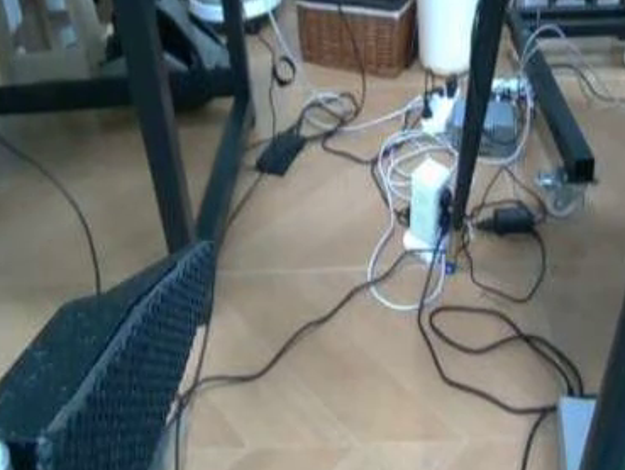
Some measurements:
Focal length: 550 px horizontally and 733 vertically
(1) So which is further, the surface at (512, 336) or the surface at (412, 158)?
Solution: Of the surface at (512, 336) and the surface at (412, 158), the more remote from the camera is the surface at (412, 158).
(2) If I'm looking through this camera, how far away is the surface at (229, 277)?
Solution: The distance from the camera to the surface at (229, 277) is 1.34 metres.
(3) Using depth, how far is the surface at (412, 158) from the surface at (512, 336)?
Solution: The actual distance between the surface at (412, 158) and the surface at (512, 336) is close to 0.60 metres.
